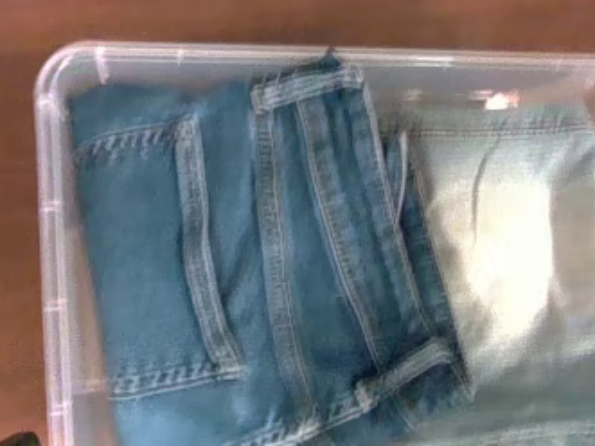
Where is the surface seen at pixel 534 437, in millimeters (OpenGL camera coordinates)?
(140, -127, -328)

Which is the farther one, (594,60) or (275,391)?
(594,60)

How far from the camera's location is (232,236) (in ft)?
1.12

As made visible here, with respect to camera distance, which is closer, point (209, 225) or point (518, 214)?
point (209, 225)

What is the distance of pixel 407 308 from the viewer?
34.3 centimetres

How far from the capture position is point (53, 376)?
29.4cm

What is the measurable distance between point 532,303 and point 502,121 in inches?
4.93

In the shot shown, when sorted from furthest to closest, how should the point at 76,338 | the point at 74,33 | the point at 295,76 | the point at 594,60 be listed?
the point at 74,33 > the point at 594,60 > the point at 295,76 > the point at 76,338

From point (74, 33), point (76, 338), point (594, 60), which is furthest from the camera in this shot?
point (74, 33)

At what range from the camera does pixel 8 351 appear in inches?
16.25

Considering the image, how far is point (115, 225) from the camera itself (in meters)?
0.32

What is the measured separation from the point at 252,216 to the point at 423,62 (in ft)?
0.46

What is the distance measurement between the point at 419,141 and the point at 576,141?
116 millimetres

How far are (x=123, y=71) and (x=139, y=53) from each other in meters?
0.01

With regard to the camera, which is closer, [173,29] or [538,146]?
[538,146]

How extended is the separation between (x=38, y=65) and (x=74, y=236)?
20.3 cm

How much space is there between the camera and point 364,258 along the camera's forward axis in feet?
1.12

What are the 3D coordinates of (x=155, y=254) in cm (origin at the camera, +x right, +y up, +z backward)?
(-7.8, -1.8, -32.7)

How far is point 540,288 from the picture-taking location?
0.39 metres

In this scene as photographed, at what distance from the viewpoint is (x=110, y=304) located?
0.32 metres

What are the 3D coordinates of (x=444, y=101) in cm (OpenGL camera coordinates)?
(9.9, 8.1, -38.9)

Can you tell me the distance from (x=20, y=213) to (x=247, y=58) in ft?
0.69

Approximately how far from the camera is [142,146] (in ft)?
1.07
